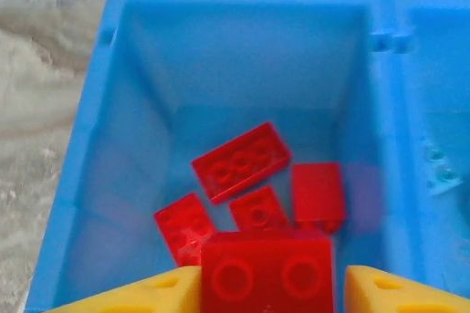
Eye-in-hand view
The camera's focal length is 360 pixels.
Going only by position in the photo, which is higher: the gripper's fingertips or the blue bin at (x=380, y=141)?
The blue bin at (x=380, y=141) is higher in the photo.
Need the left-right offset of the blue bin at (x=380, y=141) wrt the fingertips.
Around 1.9 inches to the right.
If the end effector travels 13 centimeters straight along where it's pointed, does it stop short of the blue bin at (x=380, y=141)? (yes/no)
No.
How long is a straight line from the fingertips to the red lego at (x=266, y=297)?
0.5 inches from the fingertips.
